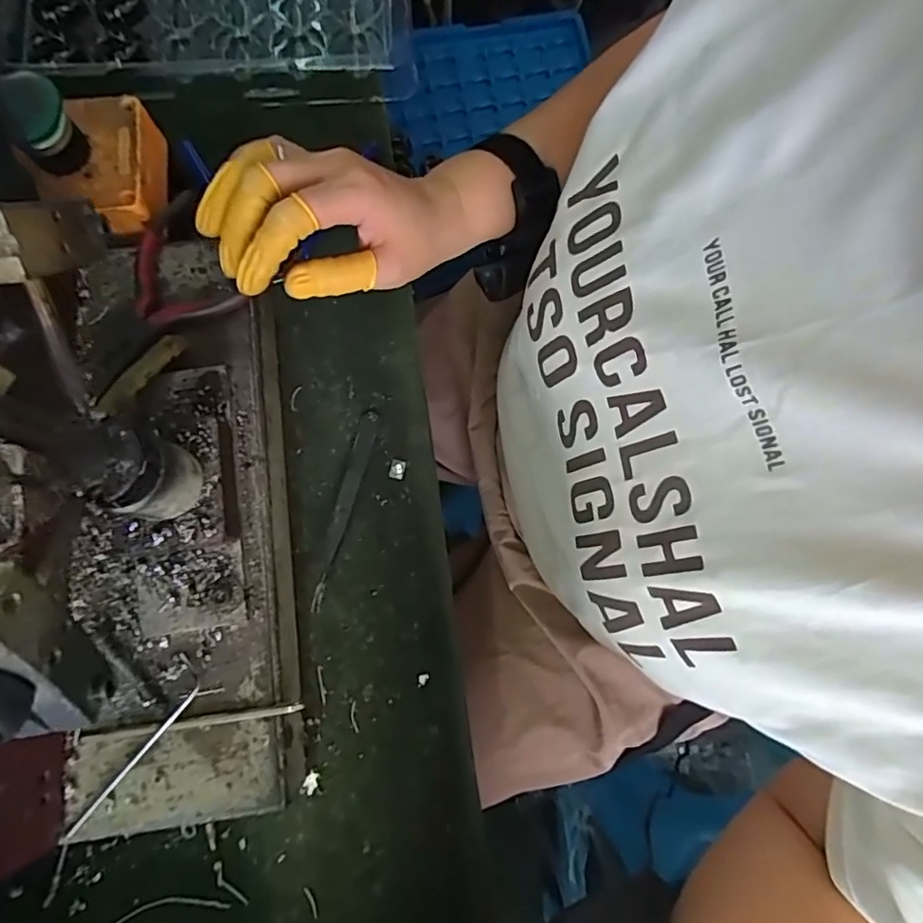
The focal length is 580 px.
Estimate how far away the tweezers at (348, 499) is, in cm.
34.0
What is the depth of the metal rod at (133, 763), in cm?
26.5
